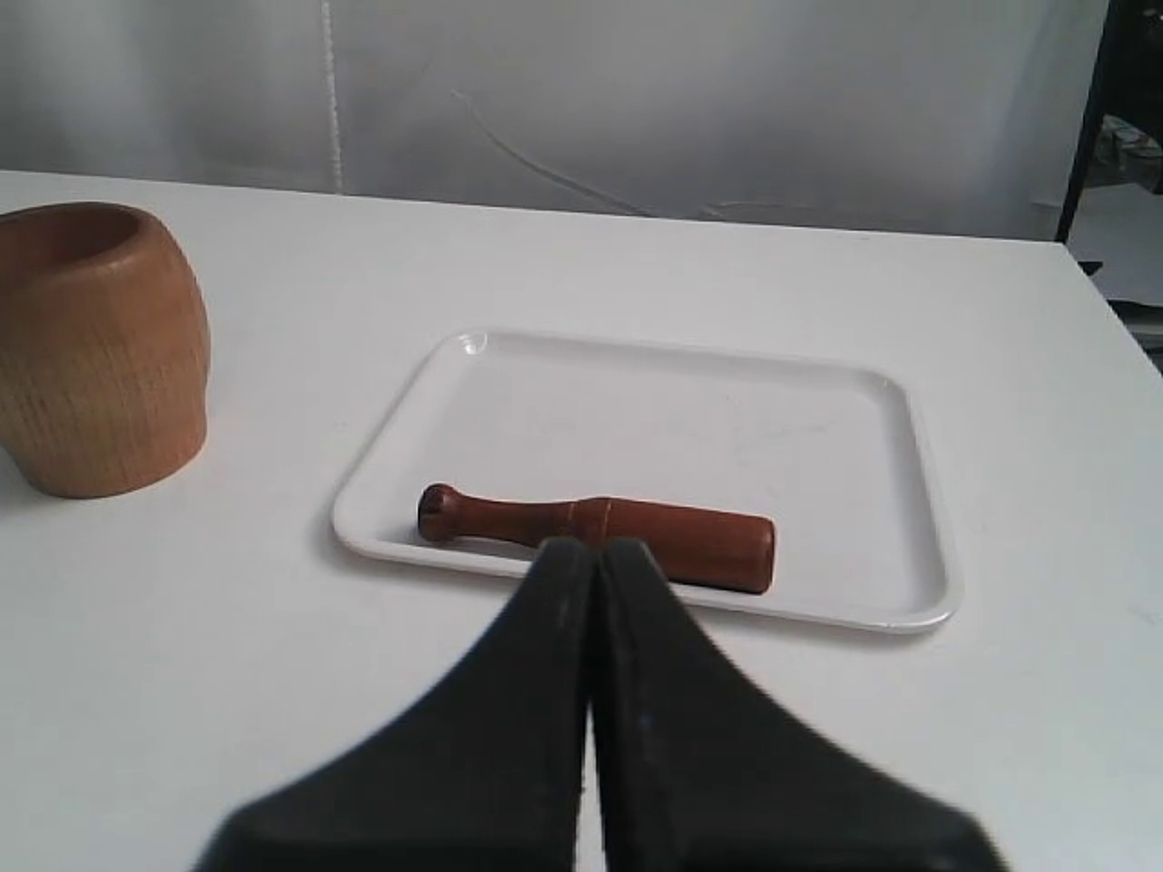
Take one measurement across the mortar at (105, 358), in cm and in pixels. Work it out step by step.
Physical size ≈ 13.2 cm
Edge pixels: (105, 204), (105, 496)
Size in pixels = 496 - 204 = 292 px
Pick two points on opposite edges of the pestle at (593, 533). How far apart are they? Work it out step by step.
Physical size ≈ 14.9 cm
Edge pixels: (418, 510), (774, 557)
Size in pixels = √((774 - 418)² + (557 - 510)²) = 359 px
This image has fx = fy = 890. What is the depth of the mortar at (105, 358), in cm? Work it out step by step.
Depth = focal length · physical size / size in pixels = 890 · 13.2 / 292 = 40.2 cm
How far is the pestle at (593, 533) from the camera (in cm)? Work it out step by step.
Depth = focal length · physical size / size in pixels = 890 · 14.9 / 359 = 36.9 cm
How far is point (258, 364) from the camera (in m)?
0.52
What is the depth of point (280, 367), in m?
0.51
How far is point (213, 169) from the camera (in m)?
0.84
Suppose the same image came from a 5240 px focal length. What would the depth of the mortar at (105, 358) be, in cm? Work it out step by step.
Depth = focal length · physical size / size in pixels = 5240 · 13.2 / 292 = 236.9 cm
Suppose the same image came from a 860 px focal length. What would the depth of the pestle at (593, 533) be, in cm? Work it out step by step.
Depth = focal length · physical size / size in pixels = 860 · 14.9 / 359 = 35.7 cm
